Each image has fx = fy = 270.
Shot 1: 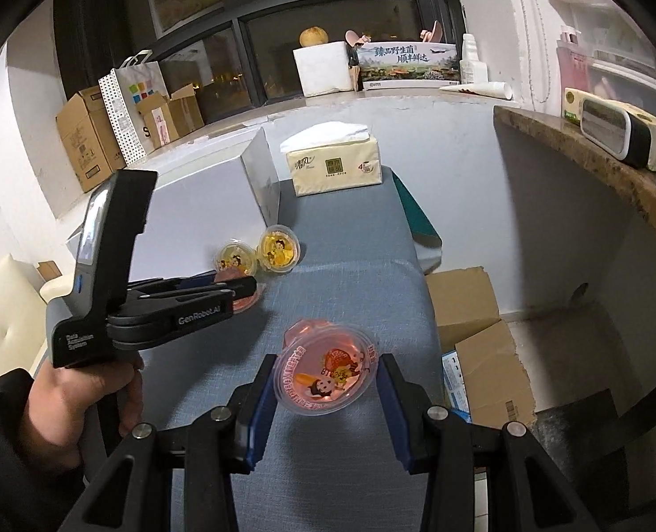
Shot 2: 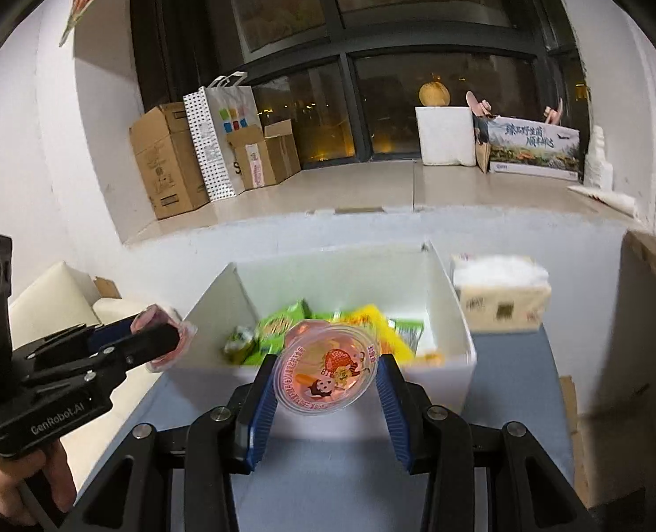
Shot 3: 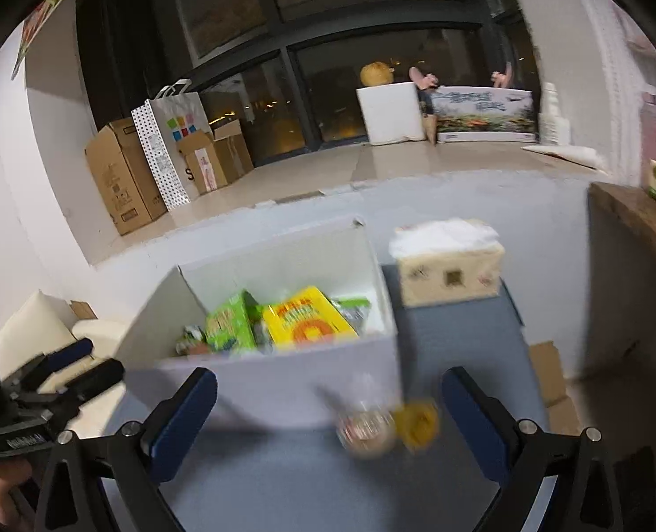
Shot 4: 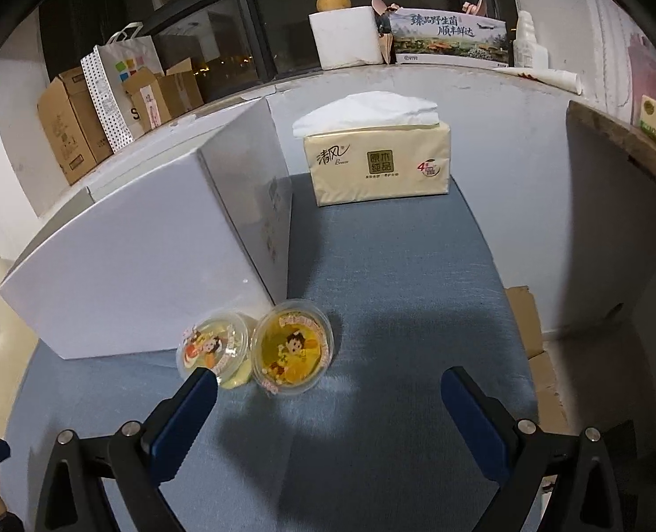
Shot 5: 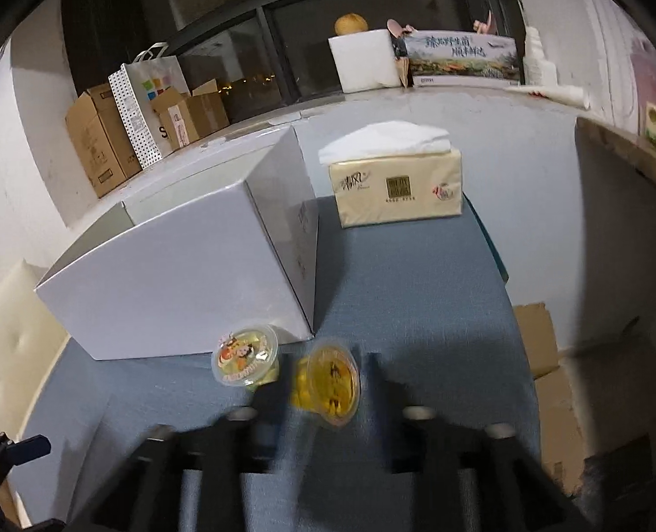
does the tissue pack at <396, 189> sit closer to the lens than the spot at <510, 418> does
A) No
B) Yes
A) No
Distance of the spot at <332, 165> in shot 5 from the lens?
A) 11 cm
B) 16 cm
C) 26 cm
C) 26 cm
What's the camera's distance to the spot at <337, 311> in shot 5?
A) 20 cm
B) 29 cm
A) 20 cm
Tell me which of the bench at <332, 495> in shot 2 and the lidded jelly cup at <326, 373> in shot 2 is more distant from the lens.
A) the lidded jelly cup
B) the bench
B) the bench
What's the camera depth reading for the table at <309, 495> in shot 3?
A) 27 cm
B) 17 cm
B) 17 cm
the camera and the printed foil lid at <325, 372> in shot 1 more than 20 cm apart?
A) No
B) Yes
A) No
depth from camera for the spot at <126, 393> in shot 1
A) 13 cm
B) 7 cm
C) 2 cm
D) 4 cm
A) 13 cm
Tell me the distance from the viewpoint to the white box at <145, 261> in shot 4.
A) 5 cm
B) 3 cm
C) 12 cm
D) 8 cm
C) 12 cm
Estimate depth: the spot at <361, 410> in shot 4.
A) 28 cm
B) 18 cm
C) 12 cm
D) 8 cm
C) 12 cm
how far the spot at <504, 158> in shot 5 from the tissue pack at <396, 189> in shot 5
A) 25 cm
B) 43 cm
A) 25 cm
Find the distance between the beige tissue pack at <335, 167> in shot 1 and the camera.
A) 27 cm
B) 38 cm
B) 38 cm
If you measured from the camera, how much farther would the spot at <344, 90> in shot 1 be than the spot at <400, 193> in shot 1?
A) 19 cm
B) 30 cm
A) 19 cm
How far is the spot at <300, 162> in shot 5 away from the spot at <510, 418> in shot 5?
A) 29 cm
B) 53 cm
A) 29 cm
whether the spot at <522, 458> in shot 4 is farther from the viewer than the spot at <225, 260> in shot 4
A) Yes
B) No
B) No
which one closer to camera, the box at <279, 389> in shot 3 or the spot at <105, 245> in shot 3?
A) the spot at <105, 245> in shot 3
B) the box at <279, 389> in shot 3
B) the box at <279, 389> in shot 3
